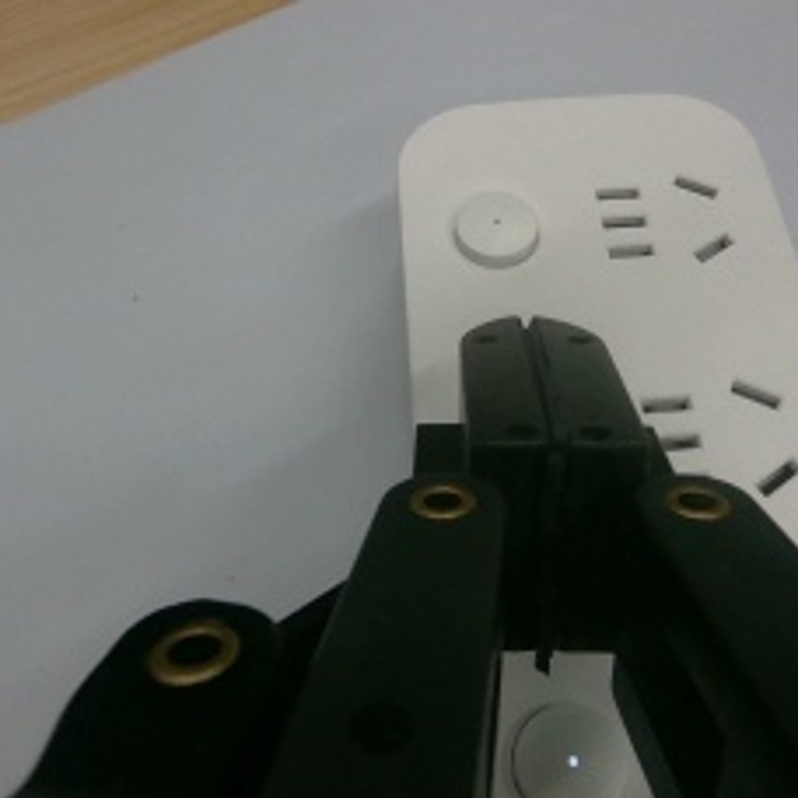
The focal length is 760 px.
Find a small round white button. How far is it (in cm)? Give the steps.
Location: (495, 225)
Opposite edges: (456, 231), (537, 231)
Span in pixels = 537 - 456 = 81 px
Physical span ≈ 1.4 cm
Depth = focal length * physical span / span in pixels = 760 * 1.4 / 81 = 13.1 cm
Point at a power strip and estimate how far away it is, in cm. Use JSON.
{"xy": [593, 215], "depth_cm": 13.8}
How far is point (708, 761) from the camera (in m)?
0.064
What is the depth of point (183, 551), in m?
0.139
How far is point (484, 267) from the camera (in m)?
0.134
